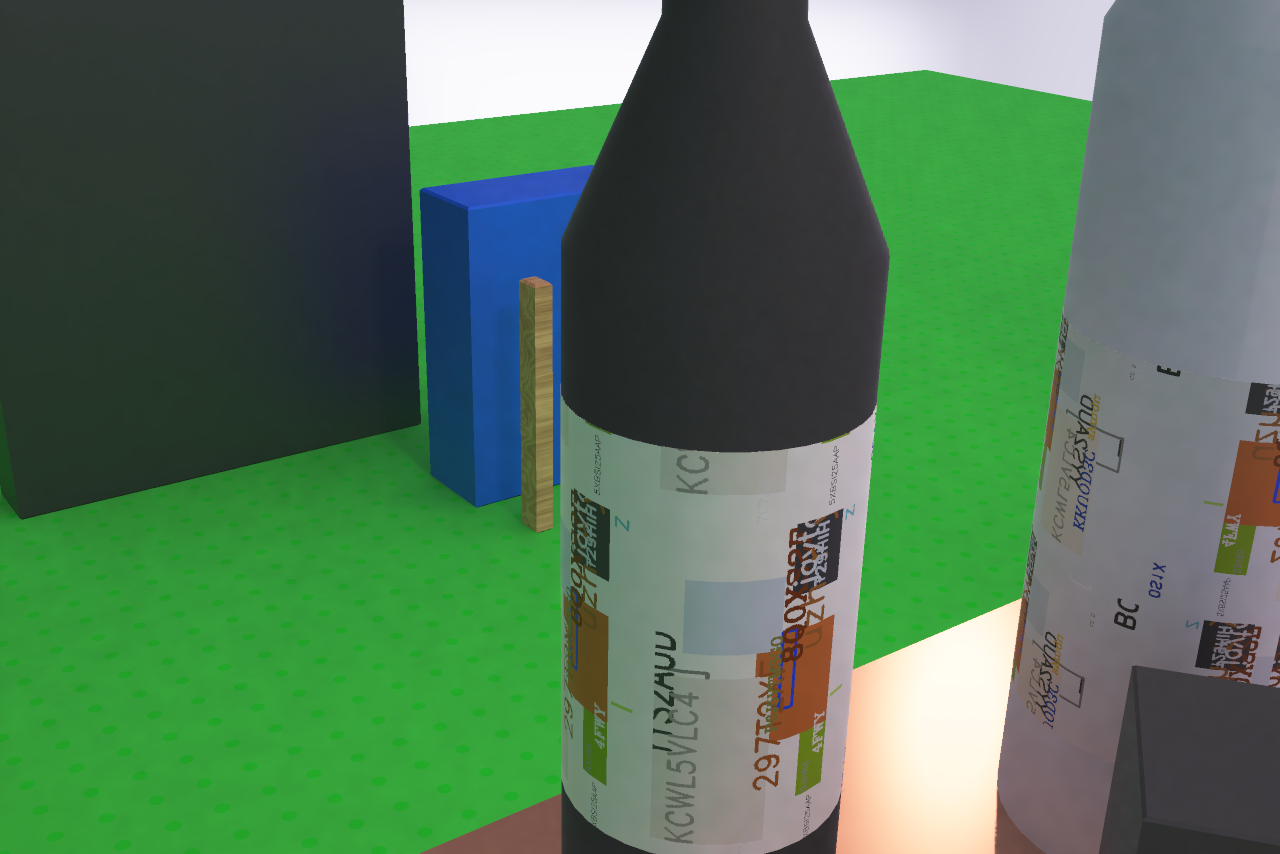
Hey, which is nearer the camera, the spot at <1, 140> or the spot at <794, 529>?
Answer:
The spot at <794, 529>
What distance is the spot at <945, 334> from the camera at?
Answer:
3.133 m
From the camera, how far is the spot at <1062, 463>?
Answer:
0.389 m
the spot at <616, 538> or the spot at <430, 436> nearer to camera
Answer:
The spot at <616, 538>
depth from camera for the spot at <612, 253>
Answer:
0.308 m
